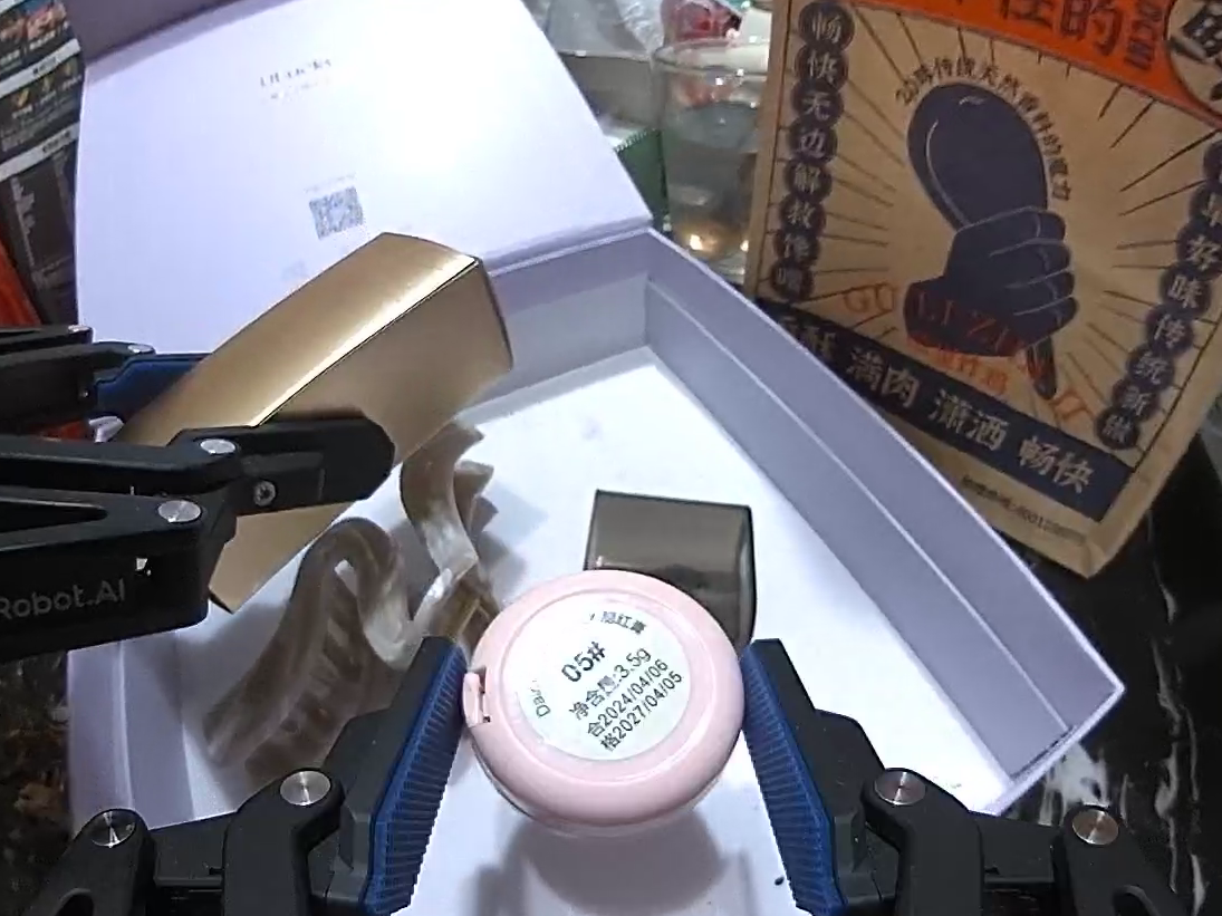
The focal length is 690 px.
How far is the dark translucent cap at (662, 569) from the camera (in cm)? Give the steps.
Real size ≈ 4.2 cm
Endpoints: (585, 561), (755, 579)
Size in the image = √((755 − 585)² + (579 − 561)²) = 171 px
Depth = focal length × real size / size in the image = 690 × 4.2 / 171 = 16.9 cm
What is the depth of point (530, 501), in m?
0.229
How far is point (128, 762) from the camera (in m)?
0.135
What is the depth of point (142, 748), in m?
0.147
